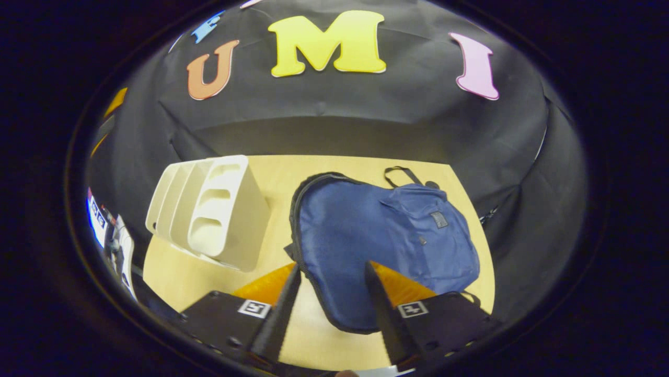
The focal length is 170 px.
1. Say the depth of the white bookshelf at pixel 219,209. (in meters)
0.229m
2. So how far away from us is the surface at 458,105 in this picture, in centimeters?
30.6cm
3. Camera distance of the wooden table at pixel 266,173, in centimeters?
48.6cm
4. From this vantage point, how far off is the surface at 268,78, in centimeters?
34.8cm
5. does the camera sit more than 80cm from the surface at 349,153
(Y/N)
N
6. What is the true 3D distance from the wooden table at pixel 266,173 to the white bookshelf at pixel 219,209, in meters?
0.277m
